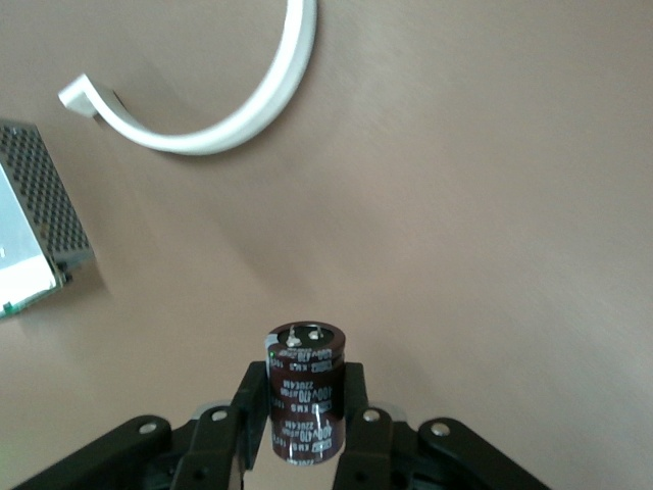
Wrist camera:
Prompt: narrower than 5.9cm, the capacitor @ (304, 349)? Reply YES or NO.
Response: YES.

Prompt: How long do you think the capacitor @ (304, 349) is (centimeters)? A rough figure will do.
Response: Roughly 5cm.

